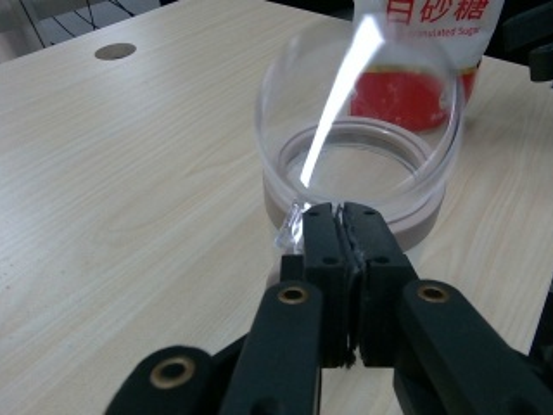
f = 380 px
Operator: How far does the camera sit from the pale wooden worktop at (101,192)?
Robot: 295 mm from the camera.
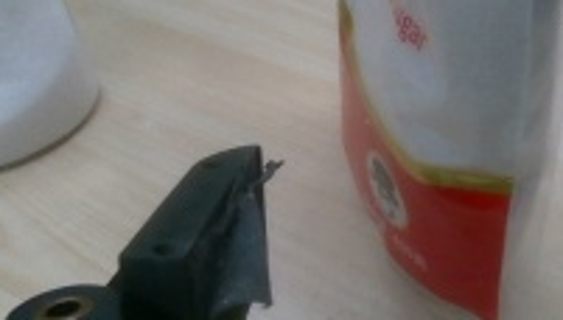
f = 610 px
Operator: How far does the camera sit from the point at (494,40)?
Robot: 101 mm from the camera.
